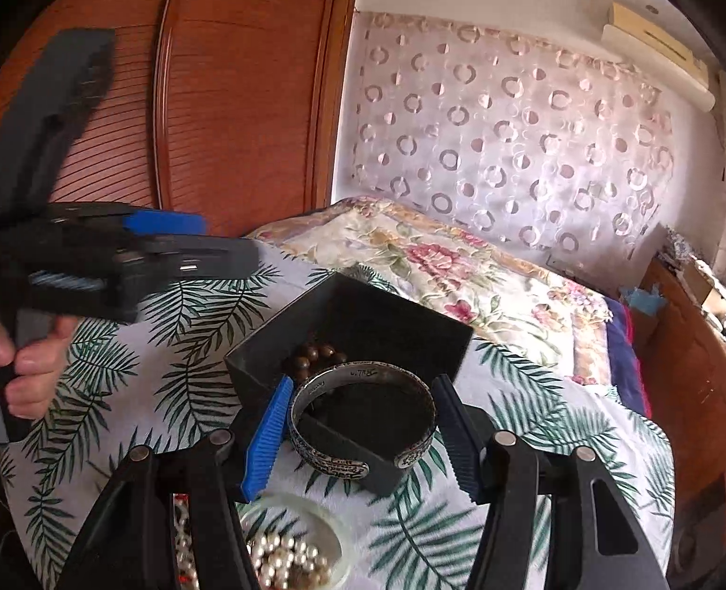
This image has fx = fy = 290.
The distance separating the wooden wardrobe at (246, 109) and the black box at (364, 316) is roughly 96 cm.
The black box at (364, 316) has a depth from the camera of 25 cm.
In this image, the depth of the wooden wardrobe at (246, 109) is roughly 80 cm.
The spot at (126, 245) and the spot at (409, 343) sit about 21 cm from each other.
The z-distance from the camera to the spot at (557, 481) is 5 cm.
The depth of the spot at (126, 245) is 7 cm.
